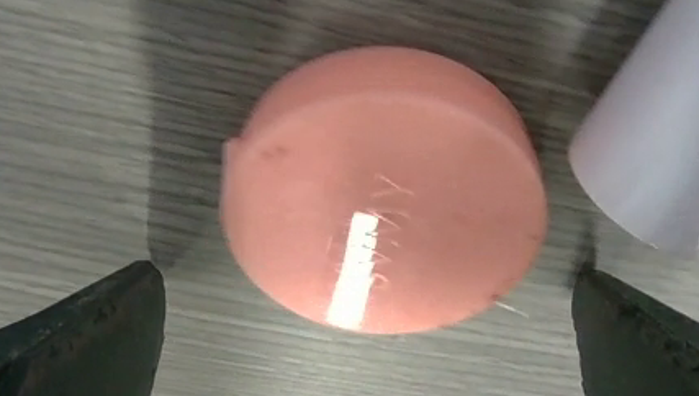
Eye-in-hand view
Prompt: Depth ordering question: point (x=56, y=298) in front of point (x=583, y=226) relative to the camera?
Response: no

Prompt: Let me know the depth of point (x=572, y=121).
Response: 12.3 cm

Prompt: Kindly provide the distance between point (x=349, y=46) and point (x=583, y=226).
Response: 6.0 cm

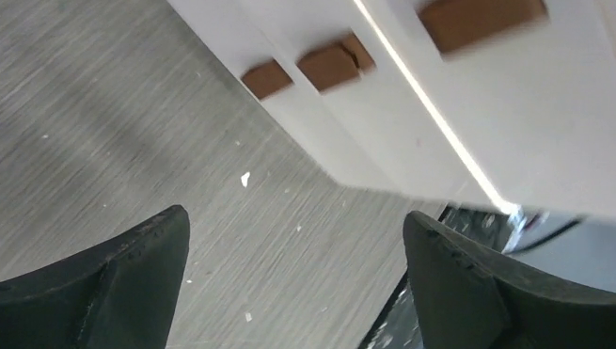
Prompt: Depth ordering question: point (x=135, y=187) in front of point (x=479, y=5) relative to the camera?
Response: no

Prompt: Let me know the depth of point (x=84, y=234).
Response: 24.7 cm

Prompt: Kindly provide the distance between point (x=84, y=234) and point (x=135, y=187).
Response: 4.1 cm

